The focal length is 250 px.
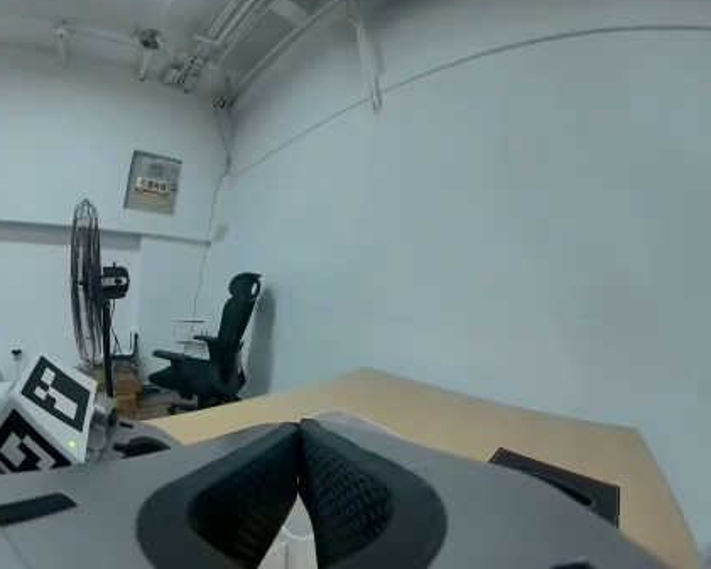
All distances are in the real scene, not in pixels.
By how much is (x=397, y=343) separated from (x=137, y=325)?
6.806 feet

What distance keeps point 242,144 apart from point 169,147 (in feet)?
2.21

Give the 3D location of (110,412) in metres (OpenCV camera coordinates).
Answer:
(-0.191, 0.104, 0.132)

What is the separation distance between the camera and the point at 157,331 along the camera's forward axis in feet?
5.84

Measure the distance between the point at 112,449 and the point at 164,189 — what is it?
2.40 metres

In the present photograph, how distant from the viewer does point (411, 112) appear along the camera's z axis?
3.505 feet

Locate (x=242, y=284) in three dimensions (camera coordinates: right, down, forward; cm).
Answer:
(-66.2, -0.3, 139.8)

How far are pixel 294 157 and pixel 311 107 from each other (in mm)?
363

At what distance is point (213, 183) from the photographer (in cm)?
211.3

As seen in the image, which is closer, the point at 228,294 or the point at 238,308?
the point at 238,308

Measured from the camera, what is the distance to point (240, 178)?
6.495 feet

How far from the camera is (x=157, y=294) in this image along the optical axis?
1.78 metres

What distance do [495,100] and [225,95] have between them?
243.9 centimetres

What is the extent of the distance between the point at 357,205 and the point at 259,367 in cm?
126.6

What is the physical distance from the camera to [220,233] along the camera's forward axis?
84.02 inches

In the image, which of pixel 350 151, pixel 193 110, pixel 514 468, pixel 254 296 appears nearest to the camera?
pixel 514 468

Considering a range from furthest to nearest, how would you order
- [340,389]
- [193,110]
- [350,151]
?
[193,110] → [350,151] → [340,389]

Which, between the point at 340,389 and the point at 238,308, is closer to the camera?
the point at 340,389

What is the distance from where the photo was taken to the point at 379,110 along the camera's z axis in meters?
1.17

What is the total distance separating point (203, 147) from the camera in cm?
200.2

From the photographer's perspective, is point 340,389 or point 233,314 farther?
point 233,314

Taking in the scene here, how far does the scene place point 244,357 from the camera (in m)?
1.79

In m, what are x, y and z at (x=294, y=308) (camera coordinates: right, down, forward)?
(-0.355, 0.139, 1.460)
